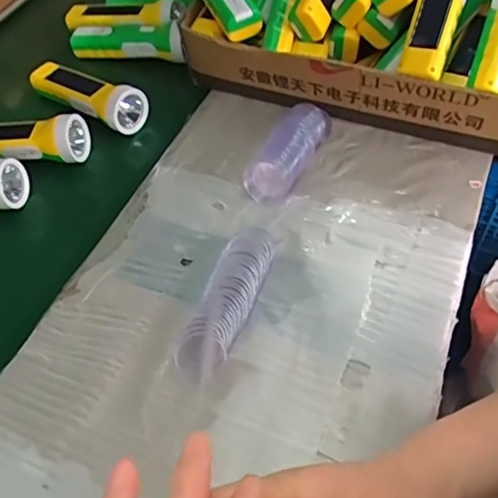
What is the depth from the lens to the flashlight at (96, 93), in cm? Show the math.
Edges: (37, 67), (146, 121)
True size across the view: about 15.0 cm
Apparent size = sqrt((146 - 37)^2 + (121 - 67)^2) = 122 px
Focal length: about 530 px
Distance from the camera = focal length * true size / apparent size = 530 * 15.0 / 122 = 65.2 cm
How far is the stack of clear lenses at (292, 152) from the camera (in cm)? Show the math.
Edges: (318, 107), (253, 199)
True size across the view: about 11.9 cm
Apparent size = sqrt((318 - 253)^2 + (199 - 107)^2) = 113 px
Distance from the camera = focal length * true size / apparent size = 530 * 11.9 / 113 = 55.8 cm
